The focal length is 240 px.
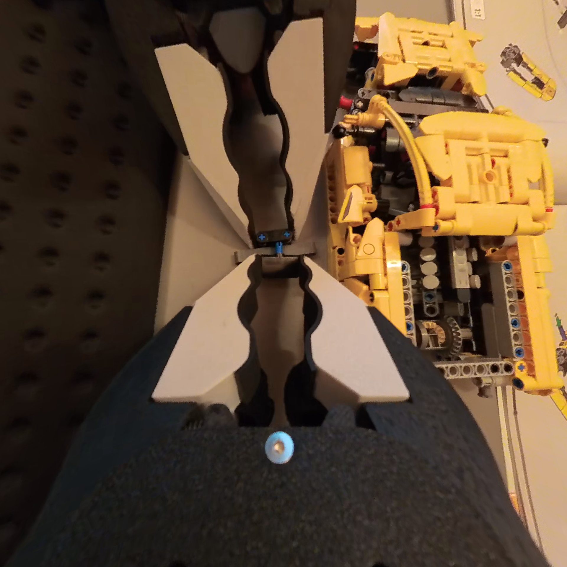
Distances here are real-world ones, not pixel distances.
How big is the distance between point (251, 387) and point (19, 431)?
0.13 meters

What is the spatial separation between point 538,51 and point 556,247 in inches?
7.08

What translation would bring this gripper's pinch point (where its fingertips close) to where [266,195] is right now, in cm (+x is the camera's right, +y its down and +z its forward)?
(-1.1, -4.8, 1.9)

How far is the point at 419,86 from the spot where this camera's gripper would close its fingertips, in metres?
0.15

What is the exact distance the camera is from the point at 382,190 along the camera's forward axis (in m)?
0.16

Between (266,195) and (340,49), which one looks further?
(266,195)

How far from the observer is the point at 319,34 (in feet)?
0.32

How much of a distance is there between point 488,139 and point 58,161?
0.23 meters

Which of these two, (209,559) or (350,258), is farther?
(350,258)

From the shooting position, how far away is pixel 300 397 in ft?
0.51

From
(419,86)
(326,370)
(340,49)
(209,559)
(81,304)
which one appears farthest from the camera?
(419,86)

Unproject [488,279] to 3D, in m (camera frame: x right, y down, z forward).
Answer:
(0.126, -0.003, 0.146)

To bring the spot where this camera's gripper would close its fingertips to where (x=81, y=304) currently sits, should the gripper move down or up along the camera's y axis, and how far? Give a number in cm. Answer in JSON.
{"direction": "down", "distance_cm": 2.6}

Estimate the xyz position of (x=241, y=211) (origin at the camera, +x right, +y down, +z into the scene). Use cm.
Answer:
(-2.4, -4.1, 13.6)

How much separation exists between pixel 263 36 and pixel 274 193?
0.258ft

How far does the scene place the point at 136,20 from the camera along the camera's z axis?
91 mm

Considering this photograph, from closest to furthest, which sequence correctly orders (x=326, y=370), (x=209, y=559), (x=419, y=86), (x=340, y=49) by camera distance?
1. (x=209, y=559)
2. (x=326, y=370)
3. (x=340, y=49)
4. (x=419, y=86)

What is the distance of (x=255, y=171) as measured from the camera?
0.17 m

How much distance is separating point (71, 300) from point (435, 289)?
204 mm

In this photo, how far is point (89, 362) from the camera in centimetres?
12.7

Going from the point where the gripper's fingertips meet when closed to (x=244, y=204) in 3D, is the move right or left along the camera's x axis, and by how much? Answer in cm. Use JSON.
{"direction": "left", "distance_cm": 2.2}

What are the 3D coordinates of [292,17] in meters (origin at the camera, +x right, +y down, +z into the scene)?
(0.004, -0.107, 0.096)

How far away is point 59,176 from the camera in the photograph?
0.435 feet

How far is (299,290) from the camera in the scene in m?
0.17

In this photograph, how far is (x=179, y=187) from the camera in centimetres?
16.4

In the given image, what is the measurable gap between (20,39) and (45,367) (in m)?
0.18

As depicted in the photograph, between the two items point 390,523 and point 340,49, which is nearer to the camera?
point 390,523
